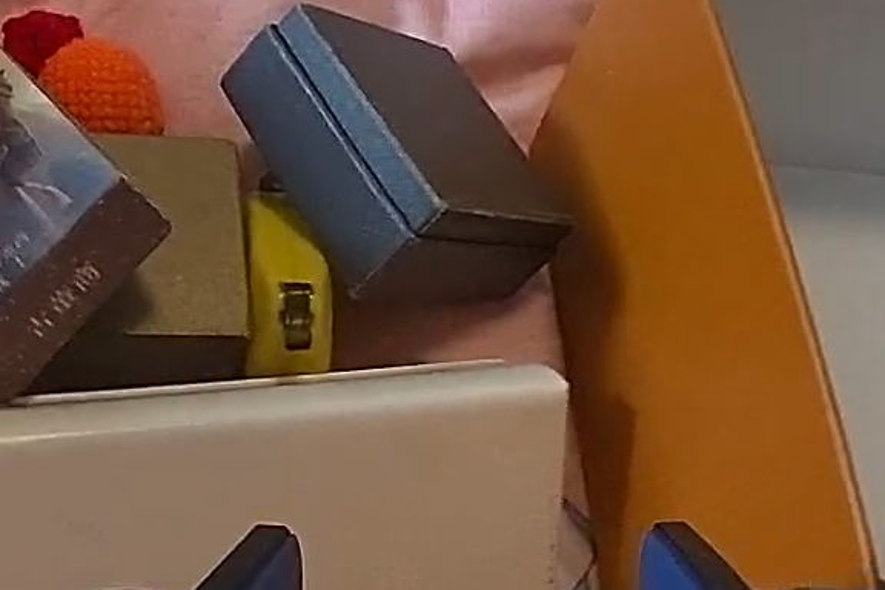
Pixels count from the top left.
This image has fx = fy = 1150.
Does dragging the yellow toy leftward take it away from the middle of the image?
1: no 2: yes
2
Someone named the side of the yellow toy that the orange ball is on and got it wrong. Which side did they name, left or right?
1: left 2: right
2
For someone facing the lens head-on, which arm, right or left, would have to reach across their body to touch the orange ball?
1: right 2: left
2
